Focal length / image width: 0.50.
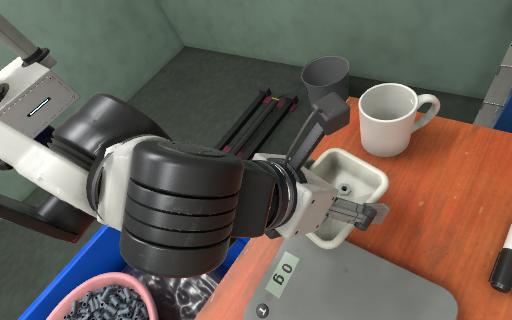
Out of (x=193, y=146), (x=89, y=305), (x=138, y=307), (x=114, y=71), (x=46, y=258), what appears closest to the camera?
(x=193, y=146)

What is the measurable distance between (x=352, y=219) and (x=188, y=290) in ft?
1.658

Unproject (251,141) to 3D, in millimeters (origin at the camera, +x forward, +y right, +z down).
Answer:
(1605, -27, -112)

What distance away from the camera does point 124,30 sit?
2171mm

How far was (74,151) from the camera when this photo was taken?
19.2cm

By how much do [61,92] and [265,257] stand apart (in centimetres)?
70.4

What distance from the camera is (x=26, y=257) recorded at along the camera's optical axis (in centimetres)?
169.1

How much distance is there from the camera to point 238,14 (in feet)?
5.958

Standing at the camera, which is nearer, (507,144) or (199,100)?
(507,144)

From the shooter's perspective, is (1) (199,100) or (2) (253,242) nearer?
(2) (253,242)

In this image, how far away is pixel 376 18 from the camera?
4.152 ft

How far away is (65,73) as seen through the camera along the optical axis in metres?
1.977

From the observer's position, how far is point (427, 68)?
1307mm

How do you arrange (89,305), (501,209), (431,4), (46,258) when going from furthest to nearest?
1. (46,258)
2. (431,4)
3. (89,305)
4. (501,209)

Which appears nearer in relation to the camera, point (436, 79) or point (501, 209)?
point (501, 209)

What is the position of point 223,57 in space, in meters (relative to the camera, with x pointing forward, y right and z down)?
(2.259, -0.278, -0.877)

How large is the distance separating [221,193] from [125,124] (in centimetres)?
10.5

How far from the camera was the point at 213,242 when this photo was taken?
16.2 cm

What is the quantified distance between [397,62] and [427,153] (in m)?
1.171

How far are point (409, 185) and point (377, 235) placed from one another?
9.6cm

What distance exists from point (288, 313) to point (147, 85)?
2.488 m

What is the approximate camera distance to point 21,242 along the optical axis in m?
1.788

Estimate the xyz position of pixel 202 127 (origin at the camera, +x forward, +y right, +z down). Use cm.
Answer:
(183.3, -37.1, -22.6)
